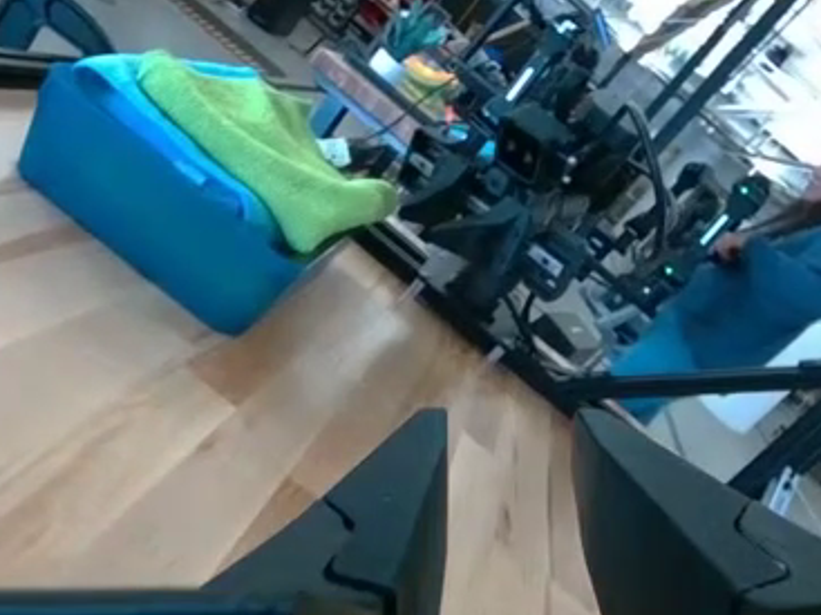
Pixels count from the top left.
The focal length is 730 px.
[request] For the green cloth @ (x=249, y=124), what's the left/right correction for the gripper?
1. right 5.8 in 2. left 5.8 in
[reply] 2
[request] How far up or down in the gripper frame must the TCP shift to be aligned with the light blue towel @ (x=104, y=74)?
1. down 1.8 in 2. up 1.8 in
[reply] 2
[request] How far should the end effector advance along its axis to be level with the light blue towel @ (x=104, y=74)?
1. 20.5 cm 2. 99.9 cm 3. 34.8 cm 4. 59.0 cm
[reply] 3
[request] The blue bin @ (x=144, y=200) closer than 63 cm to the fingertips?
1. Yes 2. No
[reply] 1
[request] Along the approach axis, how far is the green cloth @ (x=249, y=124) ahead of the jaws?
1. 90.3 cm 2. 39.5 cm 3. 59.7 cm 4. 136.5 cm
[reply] 2
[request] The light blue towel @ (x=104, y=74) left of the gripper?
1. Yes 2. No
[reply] 1
